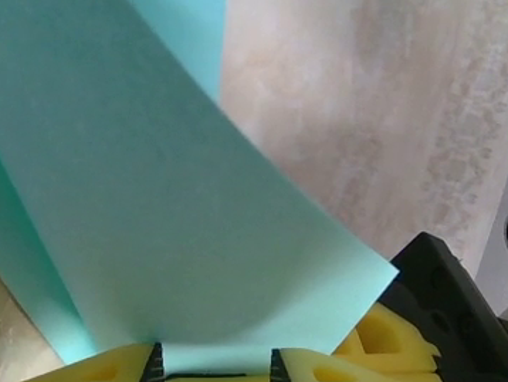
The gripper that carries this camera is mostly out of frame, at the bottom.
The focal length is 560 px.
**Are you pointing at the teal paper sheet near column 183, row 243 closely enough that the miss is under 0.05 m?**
yes

